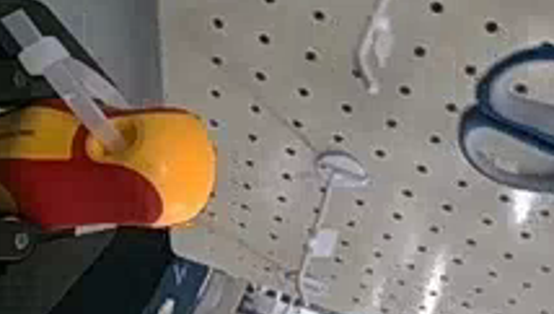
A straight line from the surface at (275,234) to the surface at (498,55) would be 10.2 inches long.
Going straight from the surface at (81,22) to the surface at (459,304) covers 14.8 inches.
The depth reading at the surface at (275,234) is 18.9 inches.
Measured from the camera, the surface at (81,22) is 17.2 inches away.
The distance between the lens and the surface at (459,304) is 18.2 inches.
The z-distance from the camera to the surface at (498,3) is 10.3 inches.
